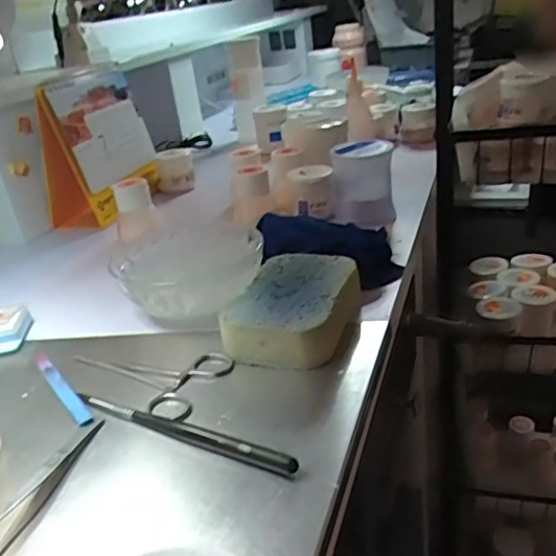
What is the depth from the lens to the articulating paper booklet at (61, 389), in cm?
39.7
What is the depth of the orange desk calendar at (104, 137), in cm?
72.6
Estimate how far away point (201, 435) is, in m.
0.338
